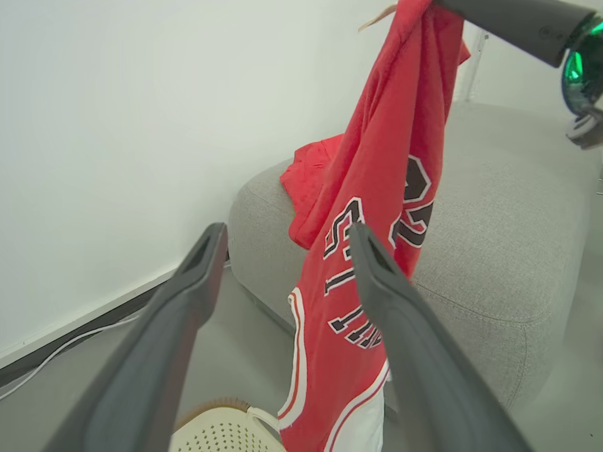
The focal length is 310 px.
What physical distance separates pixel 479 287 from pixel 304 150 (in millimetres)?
309

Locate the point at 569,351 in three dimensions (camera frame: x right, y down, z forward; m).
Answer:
(0.537, 0.253, 0.636)

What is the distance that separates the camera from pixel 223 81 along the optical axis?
579 mm

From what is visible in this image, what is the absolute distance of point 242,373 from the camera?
55.0cm

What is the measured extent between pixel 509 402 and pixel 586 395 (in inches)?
15.21

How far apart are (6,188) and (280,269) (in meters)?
0.416

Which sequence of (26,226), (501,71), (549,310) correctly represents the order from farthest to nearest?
(501,71) → (26,226) → (549,310)

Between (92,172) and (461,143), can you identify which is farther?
(461,143)

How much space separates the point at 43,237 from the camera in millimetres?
450

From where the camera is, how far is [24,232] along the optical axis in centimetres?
42.6

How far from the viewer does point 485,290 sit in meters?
0.353

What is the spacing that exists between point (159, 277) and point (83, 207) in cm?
22.7

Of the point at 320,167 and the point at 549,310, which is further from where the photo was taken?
the point at 320,167

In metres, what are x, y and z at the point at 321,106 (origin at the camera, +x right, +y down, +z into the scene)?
(0.054, -0.332, 0.841)

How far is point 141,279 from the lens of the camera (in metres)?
0.628

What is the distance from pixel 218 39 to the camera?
53.3 cm

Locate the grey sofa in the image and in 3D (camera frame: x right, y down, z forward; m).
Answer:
(503, 214), at (0.285, -0.017, 0.449)

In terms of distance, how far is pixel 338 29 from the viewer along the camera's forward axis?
0.749m
